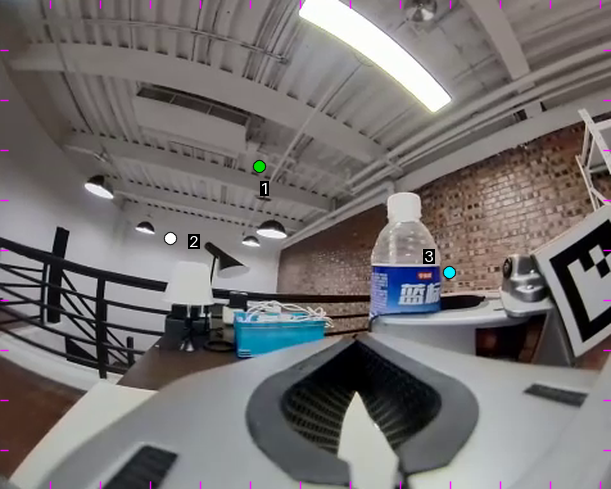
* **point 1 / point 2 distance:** 11.1 feet.
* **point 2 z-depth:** 15.5 feet.
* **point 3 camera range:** 5.3 feet.
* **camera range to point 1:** 10.3 feet.
